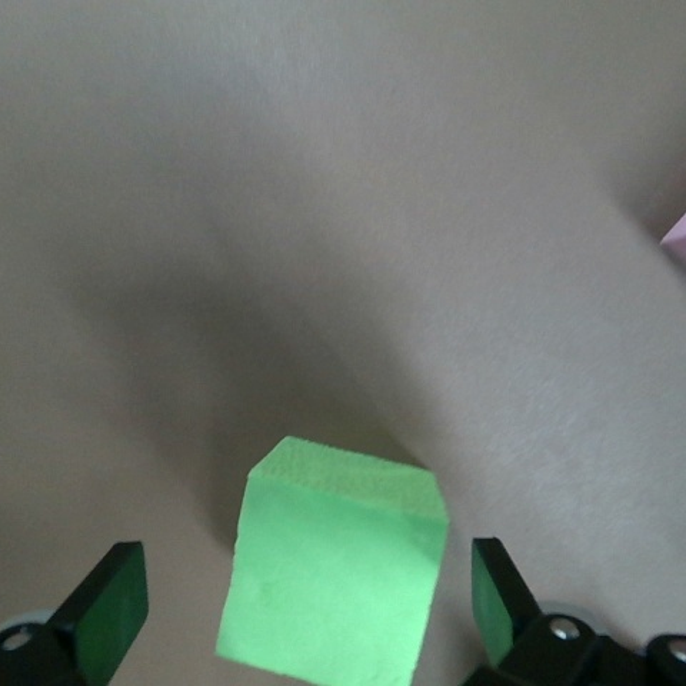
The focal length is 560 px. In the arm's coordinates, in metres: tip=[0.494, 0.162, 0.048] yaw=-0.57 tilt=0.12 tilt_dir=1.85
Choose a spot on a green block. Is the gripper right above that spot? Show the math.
Green block: pixel (340, 529)
Where the gripper would land: (309, 546)
Error right in the picture ~ 0.010 m
Error up in the picture ~ 0.006 m
Picture right, in the arm's axes = (cos(yaw), sin(yaw)) = (cos(-0.57), sin(-0.57)) = (0.842, -0.540)
Picture up, in the arm's axes = (-sin(yaw), cos(yaw)) = (0.540, 0.842)
Move = error right * picture right + error up * picture up = 0.010 * (0.842, -0.540) + 0.006 * (0.540, 0.842) = (0.012, 0.000) m
New position = tip + move = (0.494, 0.162) + (0.012, 0.000) = (0.506, 0.162) m
Distance to move = sqrt(0.012**2 + 0.000**2) = 0.012 m
Lined up (within 0.02 m)? 0.012 < 0.02, so yes
